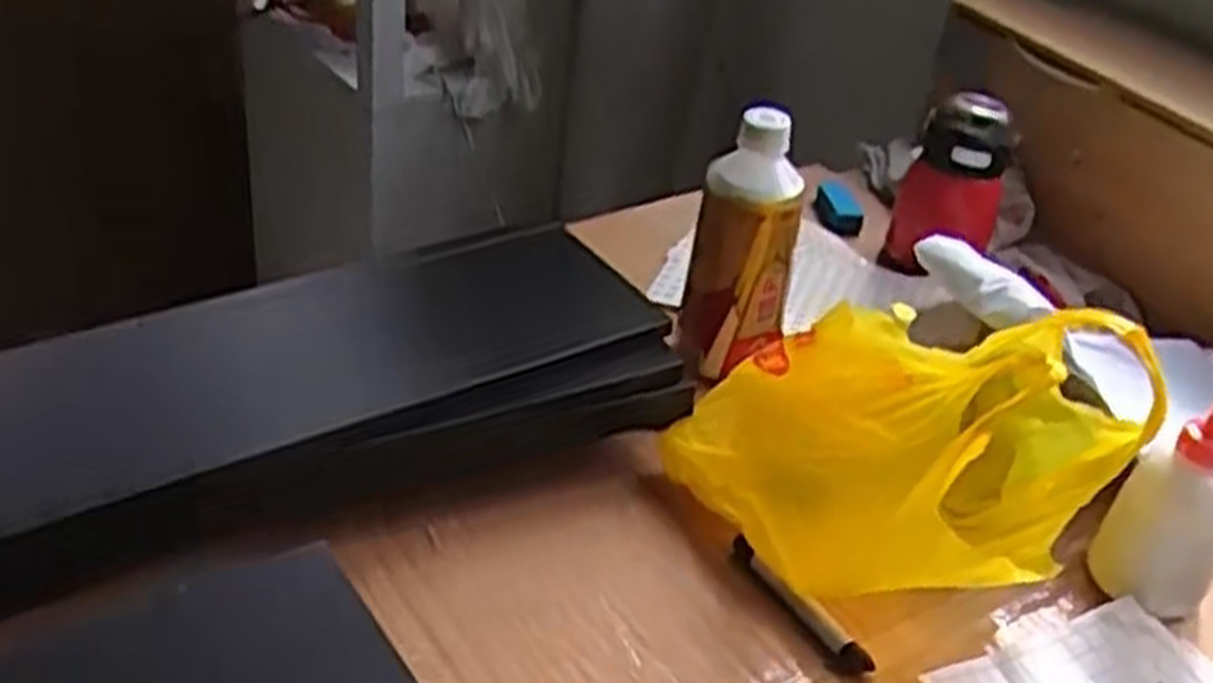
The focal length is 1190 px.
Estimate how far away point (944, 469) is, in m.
0.582
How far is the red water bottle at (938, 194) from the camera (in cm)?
95.2
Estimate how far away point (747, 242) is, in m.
0.758
